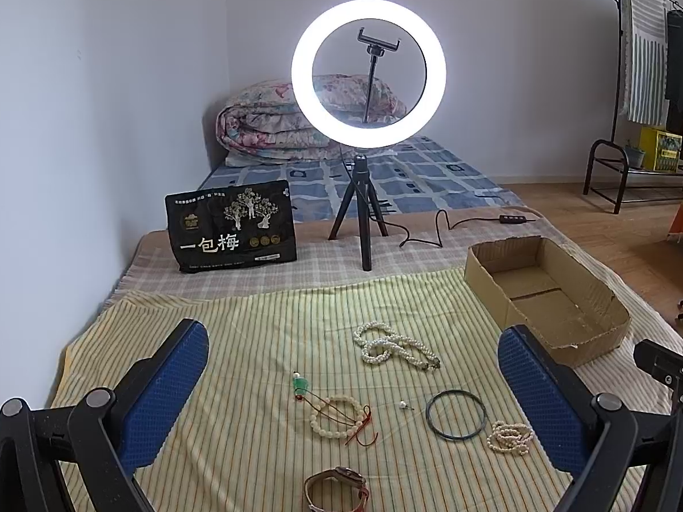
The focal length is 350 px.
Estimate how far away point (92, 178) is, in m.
0.51
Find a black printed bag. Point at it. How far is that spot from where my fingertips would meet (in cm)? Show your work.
Where the fingertips would meet: pixel (349, 316), depth: about 13.1 cm
Black printed bag: pixel (232, 234), depth: about 61.9 cm
Ahead = object depth - fingertip depth = 61.9 - 13.1 = 48.8 cm
Right of the fingertips: about -21.4 cm
Down from the fingertips: about -1.7 cm
Distance = sqrt(ahead^2 + right^2 + down^2) = sqrt(48.8^2 + (-21.4)^2 + (-1.7)^2) = 53.3 cm
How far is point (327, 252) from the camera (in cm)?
68.7
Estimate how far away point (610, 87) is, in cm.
182.3
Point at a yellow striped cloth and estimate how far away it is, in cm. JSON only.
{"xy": [235, 333], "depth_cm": 47.1}
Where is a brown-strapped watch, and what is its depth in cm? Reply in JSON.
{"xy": [338, 488], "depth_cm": 26.9}
